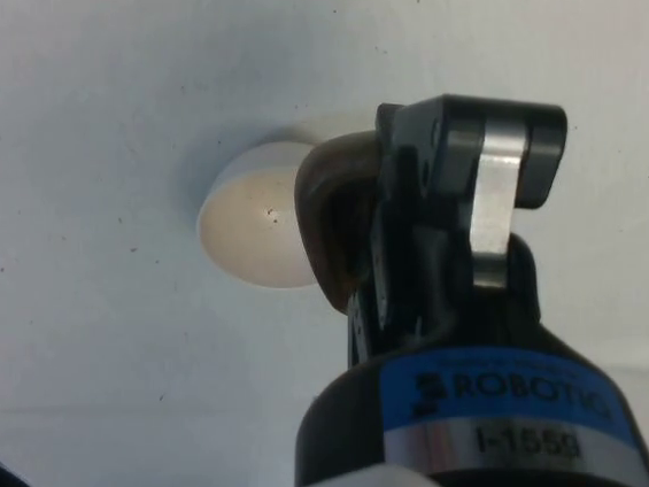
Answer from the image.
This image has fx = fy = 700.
Q: Say the depth of point (360,90). (in metres)
A: It's roughly 0.454 meters from the lens.
Q: Could you estimate how far point (85,329) is from the camera in metres?
A: Looks like 0.620 meters.
Q: Quick one: depth of the bowl at (252,226) in metres?
A: About 0.518 meters.
Q: How far off is point (319,30) from the bowl at (252,226) in metres?
A: About 0.159 meters.
Q: Point (313,43) is how far from point (360,90) in metres?
A: 0.046 meters
Q: Camera distance of point (604,270) in metres?
A: About 0.595 meters.
Q: For point (143,195) and point (319,30), whose distance to the camera is larger?
A: My answer is point (143,195).
